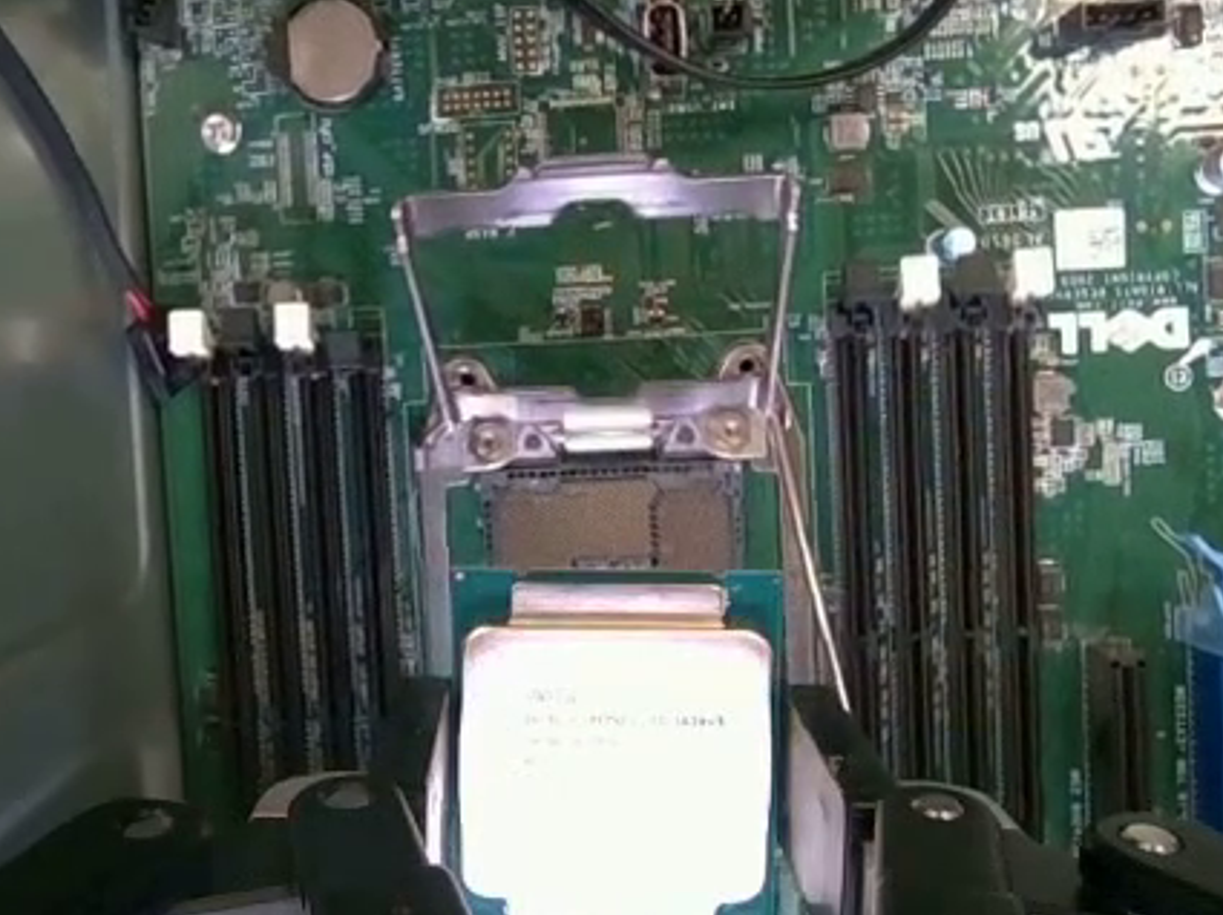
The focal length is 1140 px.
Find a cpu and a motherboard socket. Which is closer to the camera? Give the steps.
Cpu: pixel (614, 786), depth: about 13.8 cm
Motherboard socket: pixel (608, 516), depth: about 21.9 cm
Comparison: 13.8 < 21.9
Closer to the camera: cpu
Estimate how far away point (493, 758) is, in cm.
13.9
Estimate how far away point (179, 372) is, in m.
0.219
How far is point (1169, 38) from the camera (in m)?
0.214
